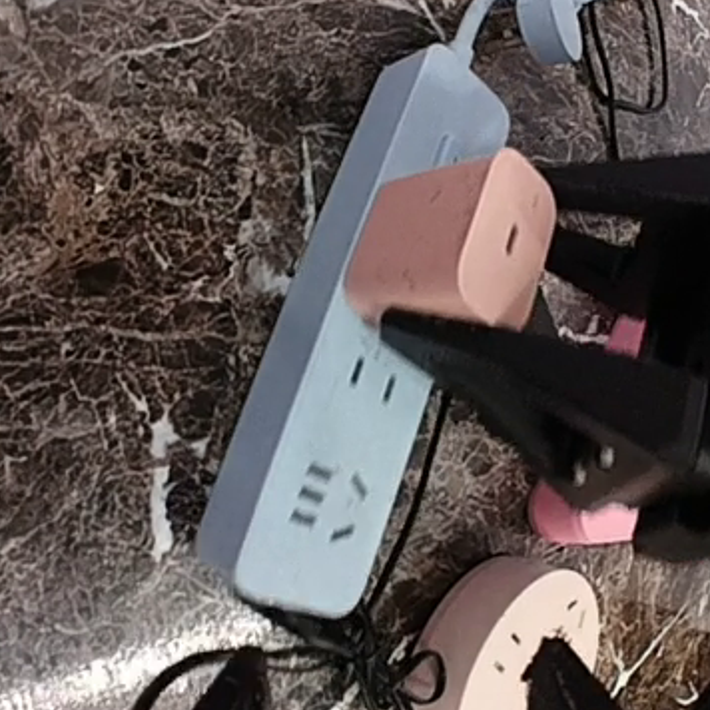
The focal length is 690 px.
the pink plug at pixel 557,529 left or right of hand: Right
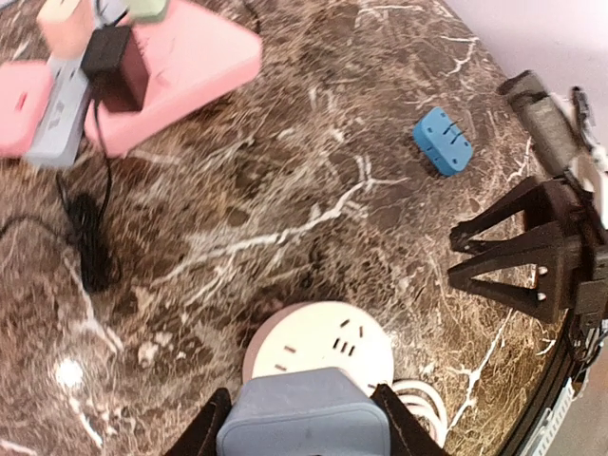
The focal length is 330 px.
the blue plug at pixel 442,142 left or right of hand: Right
